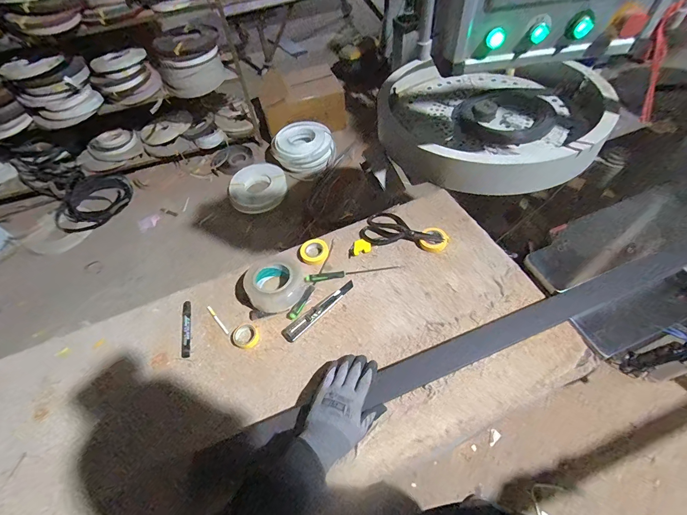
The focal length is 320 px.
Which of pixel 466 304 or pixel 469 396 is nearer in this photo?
pixel 469 396

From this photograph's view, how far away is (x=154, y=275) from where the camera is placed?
1.841 m

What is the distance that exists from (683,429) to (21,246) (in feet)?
12.089

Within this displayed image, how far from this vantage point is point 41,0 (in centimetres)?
155.4

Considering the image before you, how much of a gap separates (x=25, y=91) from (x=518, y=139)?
8.339 feet

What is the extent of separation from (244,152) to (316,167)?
22.67 inches

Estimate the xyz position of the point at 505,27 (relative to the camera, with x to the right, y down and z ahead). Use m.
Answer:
(0.275, -0.390, 0.550)

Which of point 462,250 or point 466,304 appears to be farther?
point 462,250

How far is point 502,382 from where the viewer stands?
1.937 ft

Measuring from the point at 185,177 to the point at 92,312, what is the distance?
1.109 metres

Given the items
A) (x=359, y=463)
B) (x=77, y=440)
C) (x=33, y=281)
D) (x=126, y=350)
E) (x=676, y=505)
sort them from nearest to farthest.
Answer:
(x=359, y=463), (x=77, y=440), (x=126, y=350), (x=676, y=505), (x=33, y=281)

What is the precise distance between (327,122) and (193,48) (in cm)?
103.8

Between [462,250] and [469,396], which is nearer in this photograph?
[469,396]

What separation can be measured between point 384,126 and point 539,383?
2.614 ft

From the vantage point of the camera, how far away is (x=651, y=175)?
1.038m

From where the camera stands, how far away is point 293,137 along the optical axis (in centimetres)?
221.7

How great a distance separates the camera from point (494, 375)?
0.597 metres

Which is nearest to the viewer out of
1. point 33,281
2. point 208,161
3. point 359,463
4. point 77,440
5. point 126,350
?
point 359,463

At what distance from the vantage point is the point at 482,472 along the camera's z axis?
131.2 cm

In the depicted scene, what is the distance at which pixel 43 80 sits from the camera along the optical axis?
1.827 m

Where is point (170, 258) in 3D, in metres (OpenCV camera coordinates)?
(-0.993, 0.007, 1.857)

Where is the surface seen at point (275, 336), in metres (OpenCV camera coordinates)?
(-0.142, 0.165, 0.675)

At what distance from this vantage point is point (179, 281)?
1.832 m
